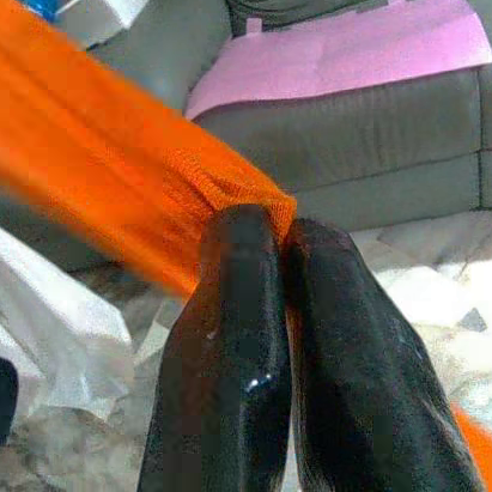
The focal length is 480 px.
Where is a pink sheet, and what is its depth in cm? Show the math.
Location: (359, 43)
Opposite edges: (207, 71), (477, 17)
Size in the image = √((477 - 207)² + (71 - 17)²) = 275 px
True size ≈ 50.2 cm
Depth = focal length · true size / size in the image = 480 · 50.2 / 275 = 87.6 cm
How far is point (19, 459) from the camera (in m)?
1.004
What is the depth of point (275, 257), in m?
0.076
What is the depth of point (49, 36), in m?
0.120
